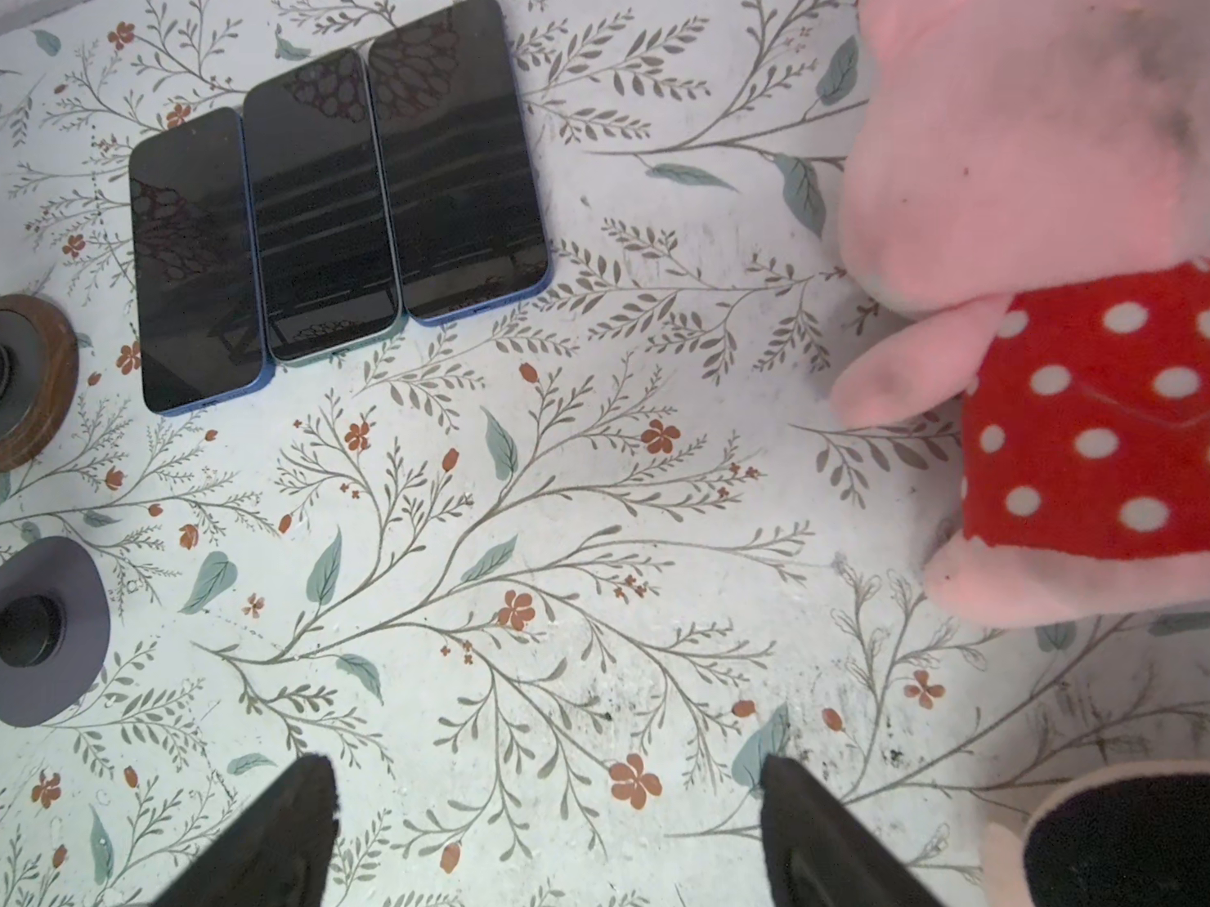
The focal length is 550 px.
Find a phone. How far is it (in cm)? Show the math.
Position in the image: (196, 270)
Opposite edges: (175, 127), (211, 404)
Apparent span = √((211 - 175)² + (404 - 127)²) = 279 px
Physical span ≈ 14.9 cm
Depth = focal length · physical span / apparent span = 550 · 14.9 / 279 = 29.4 cm
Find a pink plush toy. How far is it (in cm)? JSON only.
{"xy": [1068, 134], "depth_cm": 13.8}
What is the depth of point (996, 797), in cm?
18.7
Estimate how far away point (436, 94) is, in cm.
26.7
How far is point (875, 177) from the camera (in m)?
0.171
